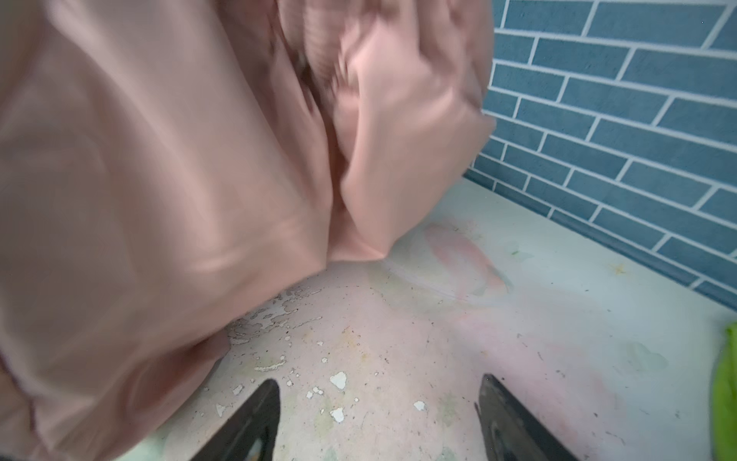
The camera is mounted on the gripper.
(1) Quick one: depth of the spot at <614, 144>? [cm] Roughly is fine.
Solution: That's 39 cm.
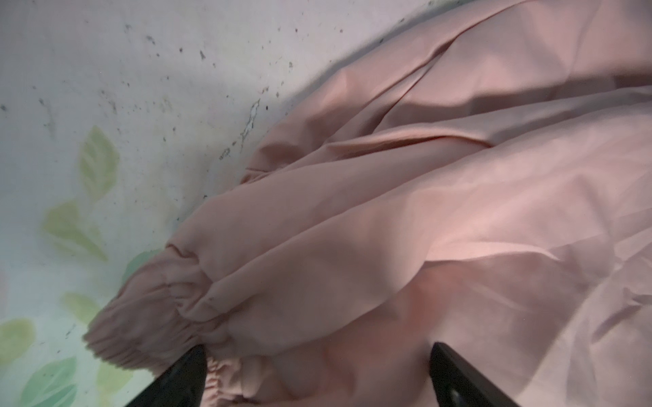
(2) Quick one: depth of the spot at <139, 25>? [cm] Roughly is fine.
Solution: That's 11 cm.
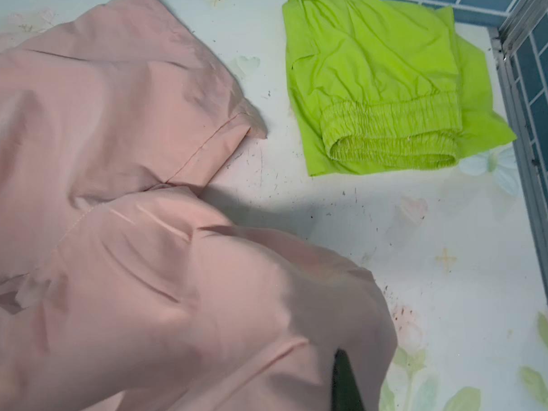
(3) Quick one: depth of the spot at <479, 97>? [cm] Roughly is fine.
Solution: That's 38 cm.
